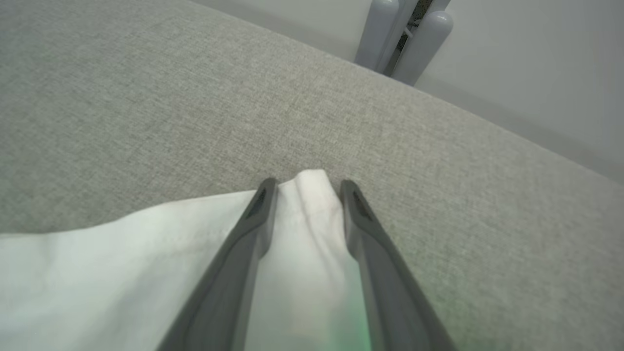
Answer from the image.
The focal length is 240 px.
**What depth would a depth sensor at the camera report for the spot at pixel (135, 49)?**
Around 14.8 centimetres.

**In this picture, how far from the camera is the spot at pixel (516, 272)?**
Around 11.8 centimetres.

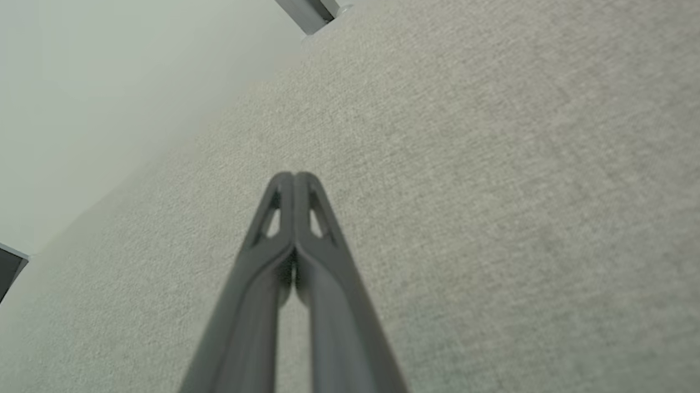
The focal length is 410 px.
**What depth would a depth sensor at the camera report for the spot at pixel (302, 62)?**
Around 32.8 centimetres.

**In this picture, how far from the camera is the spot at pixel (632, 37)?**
Around 15.9 centimetres.

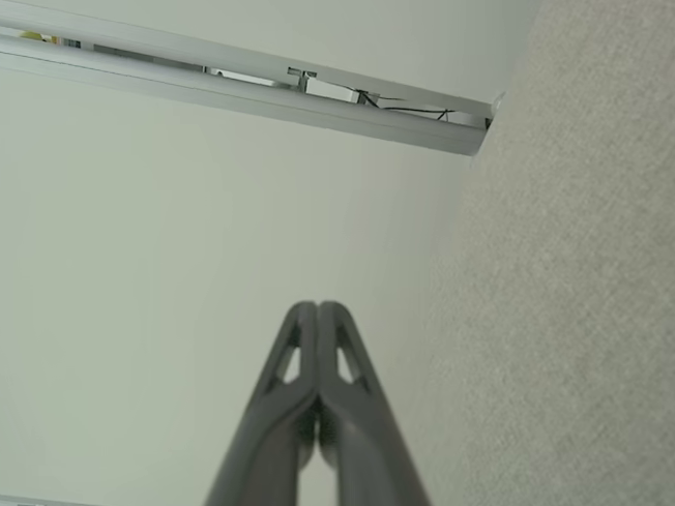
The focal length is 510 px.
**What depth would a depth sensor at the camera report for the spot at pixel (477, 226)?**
Around 33.8 centimetres.

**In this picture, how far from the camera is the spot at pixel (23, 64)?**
Around 63.4 centimetres.

